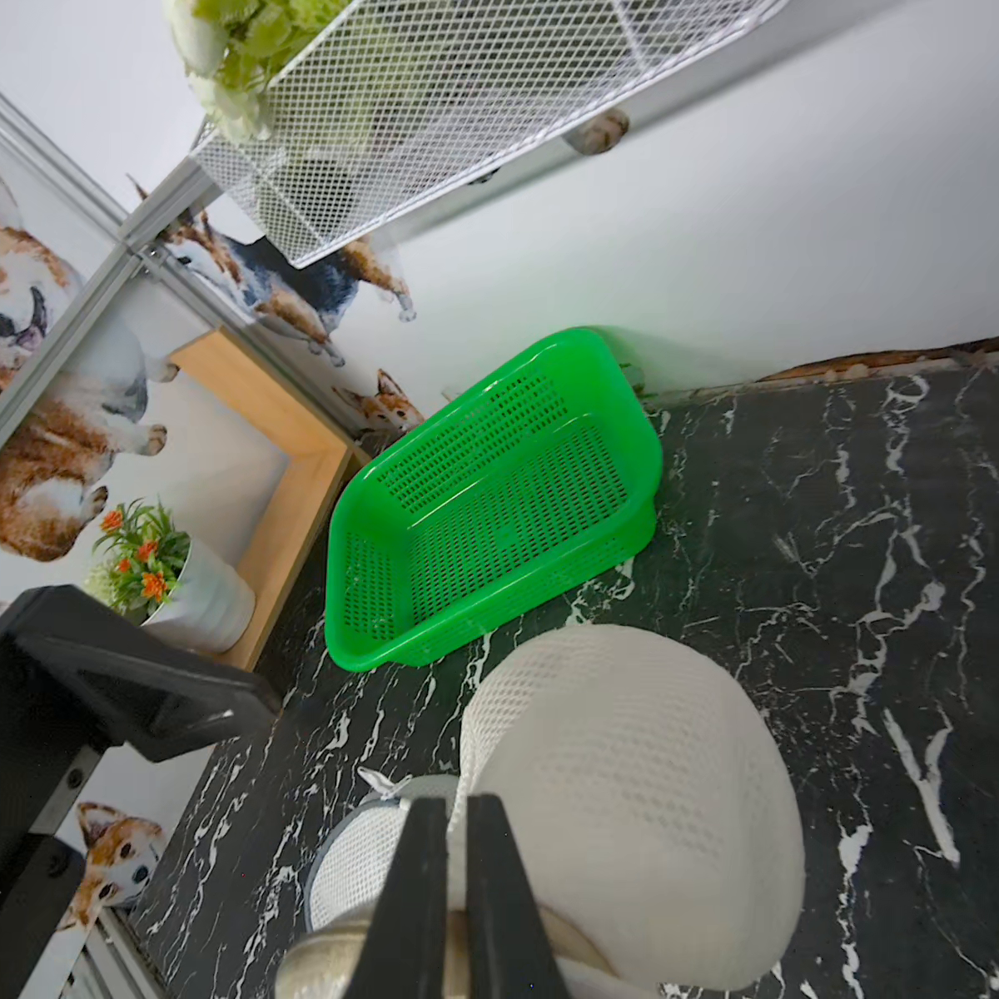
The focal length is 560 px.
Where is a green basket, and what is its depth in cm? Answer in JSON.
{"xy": [505, 501], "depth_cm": 67.0}
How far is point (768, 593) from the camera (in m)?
0.444
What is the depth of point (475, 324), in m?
0.669
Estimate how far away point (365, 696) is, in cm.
65.3
